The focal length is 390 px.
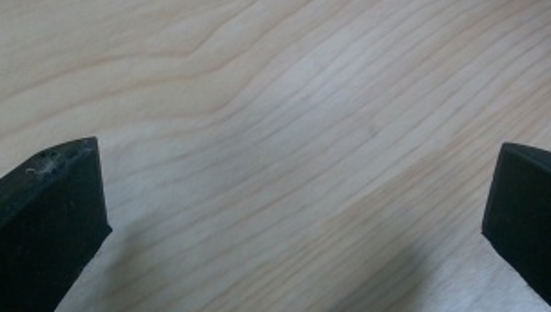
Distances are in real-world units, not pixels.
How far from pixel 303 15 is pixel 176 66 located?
5.2 cm

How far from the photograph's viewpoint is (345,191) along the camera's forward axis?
11.9cm

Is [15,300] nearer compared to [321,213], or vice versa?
[15,300]

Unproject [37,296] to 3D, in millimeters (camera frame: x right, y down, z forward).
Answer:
(-40, 24, 64)

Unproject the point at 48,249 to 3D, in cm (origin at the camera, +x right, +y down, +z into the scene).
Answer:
(-4.0, 1.6, 6.7)

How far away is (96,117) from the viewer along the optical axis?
0.396 feet

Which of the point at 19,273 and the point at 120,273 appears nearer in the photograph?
the point at 19,273

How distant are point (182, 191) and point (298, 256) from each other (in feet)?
0.12

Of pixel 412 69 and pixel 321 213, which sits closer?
pixel 321 213

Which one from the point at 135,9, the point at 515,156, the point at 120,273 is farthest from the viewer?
the point at 135,9

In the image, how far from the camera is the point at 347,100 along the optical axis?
133 millimetres

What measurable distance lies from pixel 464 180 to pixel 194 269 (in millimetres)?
86

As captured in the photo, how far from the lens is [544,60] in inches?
5.95

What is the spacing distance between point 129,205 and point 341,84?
0.08 m

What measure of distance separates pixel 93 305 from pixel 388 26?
13.5 centimetres

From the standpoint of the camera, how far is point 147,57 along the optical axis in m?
0.13

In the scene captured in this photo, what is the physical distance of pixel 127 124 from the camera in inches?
4.75

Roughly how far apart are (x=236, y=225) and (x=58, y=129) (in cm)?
6.2

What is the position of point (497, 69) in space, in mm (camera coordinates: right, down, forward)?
(81, -32, 147)

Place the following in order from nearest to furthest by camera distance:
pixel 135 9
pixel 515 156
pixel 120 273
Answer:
pixel 515 156 → pixel 120 273 → pixel 135 9

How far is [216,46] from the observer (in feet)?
0.45

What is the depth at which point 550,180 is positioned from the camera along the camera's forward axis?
0.07 m

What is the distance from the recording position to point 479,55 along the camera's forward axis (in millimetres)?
149
